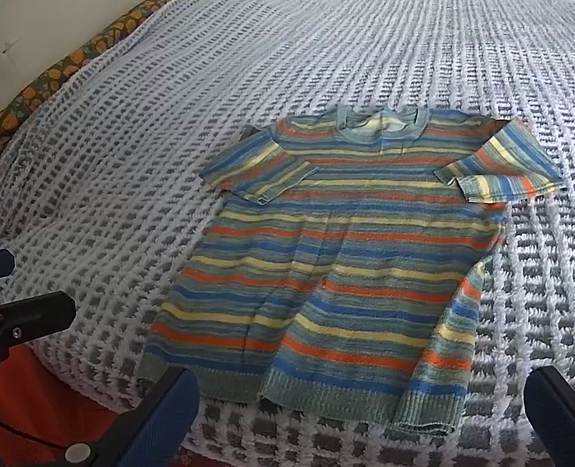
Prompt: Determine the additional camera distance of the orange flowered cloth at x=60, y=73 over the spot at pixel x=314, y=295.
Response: Relative to the spot at pixel x=314, y=295, the orange flowered cloth at x=60, y=73 is further back by 505 millimetres.

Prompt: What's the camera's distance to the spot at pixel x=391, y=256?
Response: The spot at pixel x=391, y=256 is at a depth of 383 millimetres.

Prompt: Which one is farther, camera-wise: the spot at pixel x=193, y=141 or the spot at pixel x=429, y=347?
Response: Depth comparison of the spot at pixel x=193, y=141 and the spot at pixel x=429, y=347: the farther is the spot at pixel x=193, y=141.

